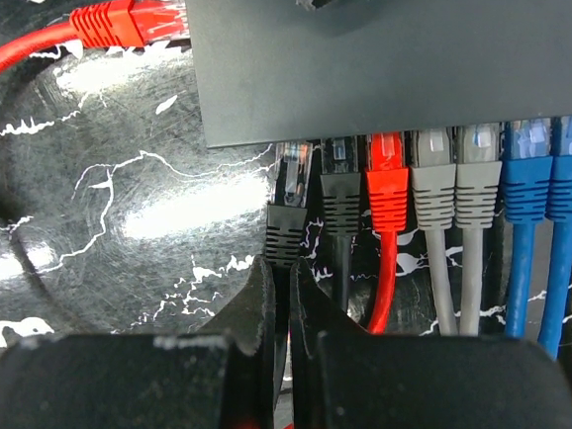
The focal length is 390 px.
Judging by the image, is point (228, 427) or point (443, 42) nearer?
point (228, 427)

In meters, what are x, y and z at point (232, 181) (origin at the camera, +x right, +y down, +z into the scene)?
(-0.021, -0.013, 0.148)

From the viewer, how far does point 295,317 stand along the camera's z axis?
89mm

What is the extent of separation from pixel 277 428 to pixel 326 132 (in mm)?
78

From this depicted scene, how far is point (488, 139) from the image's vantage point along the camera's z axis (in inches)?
4.65

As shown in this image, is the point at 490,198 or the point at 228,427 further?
the point at 490,198

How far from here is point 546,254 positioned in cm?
14.1

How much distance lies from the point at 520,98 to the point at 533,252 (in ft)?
0.20

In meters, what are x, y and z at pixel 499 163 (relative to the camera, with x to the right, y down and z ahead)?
(0.067, -0.016, 0.121)

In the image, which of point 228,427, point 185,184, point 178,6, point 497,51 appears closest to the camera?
point 228,427

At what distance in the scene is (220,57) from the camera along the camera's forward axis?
4.41 inches

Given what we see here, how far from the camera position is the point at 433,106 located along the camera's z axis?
0.11 meters

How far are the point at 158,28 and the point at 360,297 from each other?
0.12m

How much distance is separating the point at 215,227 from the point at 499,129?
10.5cm

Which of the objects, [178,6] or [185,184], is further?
[185,184]

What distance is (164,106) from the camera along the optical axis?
14.3 centimetres

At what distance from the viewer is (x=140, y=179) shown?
0.15 meters

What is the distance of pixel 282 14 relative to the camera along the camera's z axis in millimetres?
107

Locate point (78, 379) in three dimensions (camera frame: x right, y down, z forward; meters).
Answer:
(-0.017, 0.013, 0.031)

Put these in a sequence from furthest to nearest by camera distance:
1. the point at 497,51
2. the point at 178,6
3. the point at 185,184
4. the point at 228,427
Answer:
the point at 185,184 → the point at 178,6 → the point at 497,51 → the point at 228,427

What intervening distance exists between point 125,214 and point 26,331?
79 millimetres

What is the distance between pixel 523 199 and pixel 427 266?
1.64 inches

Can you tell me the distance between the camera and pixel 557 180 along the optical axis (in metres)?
0.12
